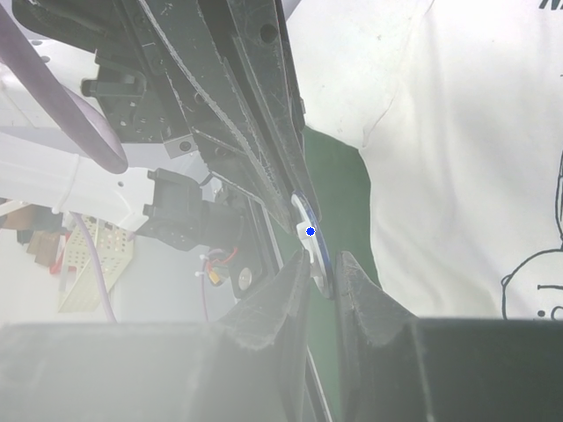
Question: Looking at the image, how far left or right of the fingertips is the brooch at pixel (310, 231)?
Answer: left: 0.4 centimeters

